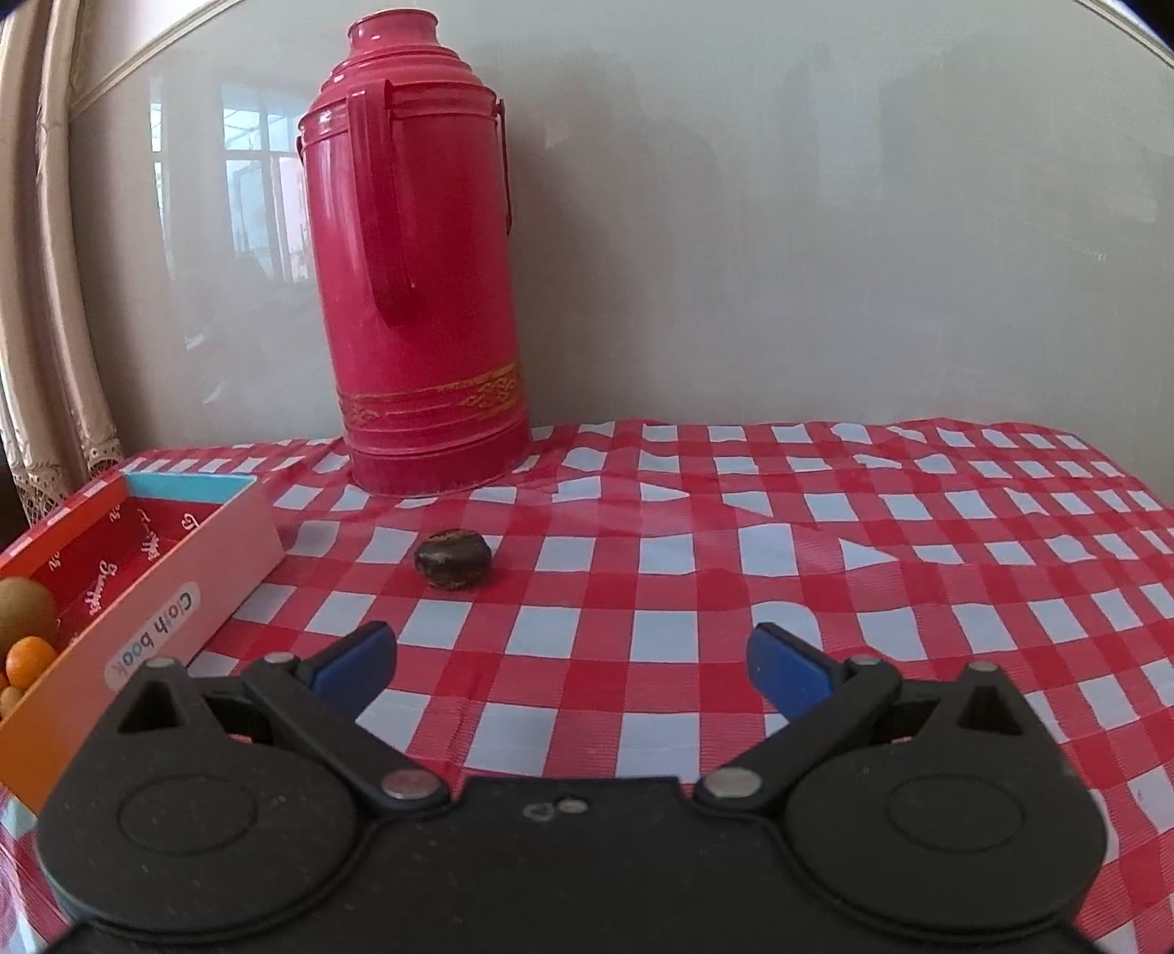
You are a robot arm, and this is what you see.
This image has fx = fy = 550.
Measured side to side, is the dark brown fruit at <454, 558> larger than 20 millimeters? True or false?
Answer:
True
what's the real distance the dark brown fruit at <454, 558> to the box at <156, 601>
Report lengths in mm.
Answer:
Approximately 159 millimeters
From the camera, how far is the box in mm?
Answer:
Approximately 207 millimeters
